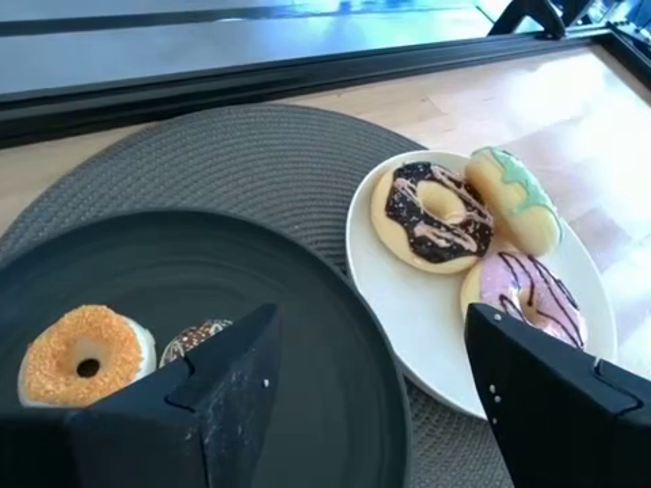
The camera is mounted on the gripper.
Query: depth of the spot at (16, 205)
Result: Somewhere near 22.4 cm.
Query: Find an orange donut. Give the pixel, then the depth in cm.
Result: (87, 355), 17.8 cm
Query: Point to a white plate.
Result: (441, 373)
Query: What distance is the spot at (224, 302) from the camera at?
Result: 21.8 cm or so.
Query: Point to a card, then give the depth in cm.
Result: I can't find the card in this picture.
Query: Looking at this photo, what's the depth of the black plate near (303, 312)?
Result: Close to 22.5 cm.
